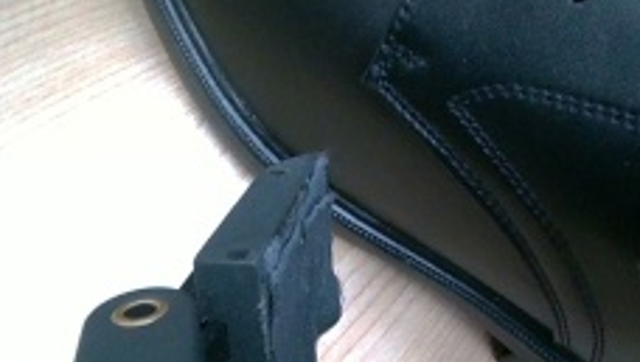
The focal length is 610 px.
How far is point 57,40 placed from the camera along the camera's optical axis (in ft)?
0.597

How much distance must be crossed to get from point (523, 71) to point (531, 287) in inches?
1.96

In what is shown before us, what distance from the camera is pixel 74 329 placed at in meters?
0.158

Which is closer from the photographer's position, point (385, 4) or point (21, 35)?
point (385, 4)

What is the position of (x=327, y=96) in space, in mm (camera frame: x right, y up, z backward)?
(2, 20, -146)

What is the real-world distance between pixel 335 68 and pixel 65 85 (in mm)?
80

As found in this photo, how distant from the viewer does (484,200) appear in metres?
0.127

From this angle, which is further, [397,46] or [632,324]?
[397,46]

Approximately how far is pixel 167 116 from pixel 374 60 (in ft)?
0.236

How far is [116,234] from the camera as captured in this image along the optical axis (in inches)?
6.56

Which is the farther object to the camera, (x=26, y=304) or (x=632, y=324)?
(x=26, y=304)

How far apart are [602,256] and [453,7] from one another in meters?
0.058

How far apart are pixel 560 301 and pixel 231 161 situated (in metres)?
0.097

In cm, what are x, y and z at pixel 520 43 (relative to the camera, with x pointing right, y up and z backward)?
(3.9, 2.7, -11.4)

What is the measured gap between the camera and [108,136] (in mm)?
175

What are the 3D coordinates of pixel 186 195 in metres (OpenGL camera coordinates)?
(-0.035, -0.004, -0.173)

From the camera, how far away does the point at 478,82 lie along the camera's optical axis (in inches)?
4.66

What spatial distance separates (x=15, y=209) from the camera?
165 mm

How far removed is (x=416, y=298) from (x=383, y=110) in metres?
0.064

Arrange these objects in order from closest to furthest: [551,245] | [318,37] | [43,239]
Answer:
[551,245]
[318,37]
[43,239]

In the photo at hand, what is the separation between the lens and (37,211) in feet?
0.545

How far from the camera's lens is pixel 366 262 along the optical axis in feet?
0.572

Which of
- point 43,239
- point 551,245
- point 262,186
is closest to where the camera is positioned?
point 262,186
